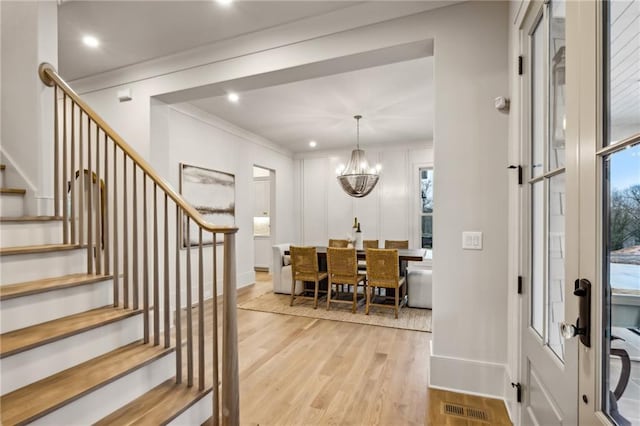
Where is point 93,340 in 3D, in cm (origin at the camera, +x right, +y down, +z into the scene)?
(-131, 74, 180)

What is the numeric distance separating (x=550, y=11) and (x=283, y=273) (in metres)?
4.45

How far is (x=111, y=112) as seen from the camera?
3408mm

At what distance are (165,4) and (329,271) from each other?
334cm

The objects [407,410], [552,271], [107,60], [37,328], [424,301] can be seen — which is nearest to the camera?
[552,271]

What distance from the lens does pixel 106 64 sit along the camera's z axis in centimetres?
318

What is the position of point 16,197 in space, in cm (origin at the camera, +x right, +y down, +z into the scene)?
(-227, -12, 232)

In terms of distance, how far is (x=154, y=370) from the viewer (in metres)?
1.87

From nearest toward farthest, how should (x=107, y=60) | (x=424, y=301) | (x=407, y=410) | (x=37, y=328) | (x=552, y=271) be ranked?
1. (x=552, y=271)
2. (x=37, y=328)
3. (x=407, y=410)
4. (x=107, y=60)
5. (x=424, y=301)

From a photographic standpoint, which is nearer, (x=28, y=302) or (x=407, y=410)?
(x=28, y=302)

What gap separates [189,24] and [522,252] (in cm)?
297

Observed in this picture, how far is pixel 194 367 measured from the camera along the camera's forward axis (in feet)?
8.20

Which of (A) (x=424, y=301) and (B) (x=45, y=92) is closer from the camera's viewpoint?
(B) (x=45, y=92)

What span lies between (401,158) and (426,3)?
4.56m

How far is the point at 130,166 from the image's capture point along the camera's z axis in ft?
10.8

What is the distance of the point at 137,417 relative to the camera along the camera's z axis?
5.30 ft

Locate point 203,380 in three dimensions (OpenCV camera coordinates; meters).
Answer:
(-0.70, 1.00, 1.86)

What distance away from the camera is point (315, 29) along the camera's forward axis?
2.53m

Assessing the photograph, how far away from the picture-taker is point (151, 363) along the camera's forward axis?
72.6 inches

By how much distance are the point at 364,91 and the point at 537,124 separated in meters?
2.56

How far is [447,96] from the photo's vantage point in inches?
88.5

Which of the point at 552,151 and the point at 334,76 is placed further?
the point at 334,76

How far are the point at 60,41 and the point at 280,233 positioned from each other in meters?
4.77
